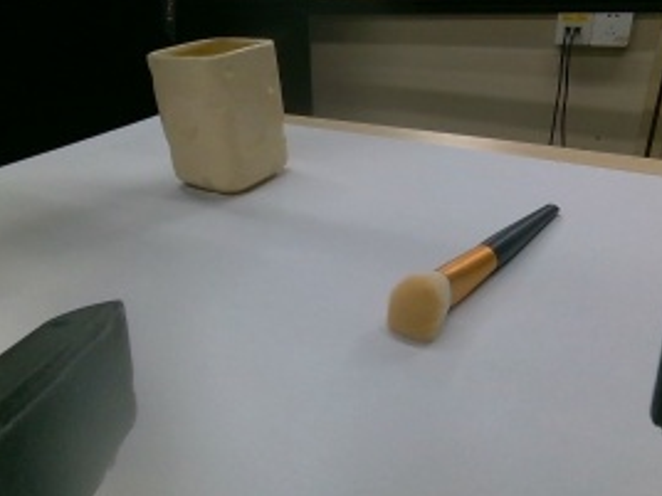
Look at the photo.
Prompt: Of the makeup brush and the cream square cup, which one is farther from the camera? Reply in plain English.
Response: The cream square cup is further away.

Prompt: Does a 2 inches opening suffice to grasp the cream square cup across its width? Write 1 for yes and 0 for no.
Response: 0

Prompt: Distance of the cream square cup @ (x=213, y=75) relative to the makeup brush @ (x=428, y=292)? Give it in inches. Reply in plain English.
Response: ~9.6 inches

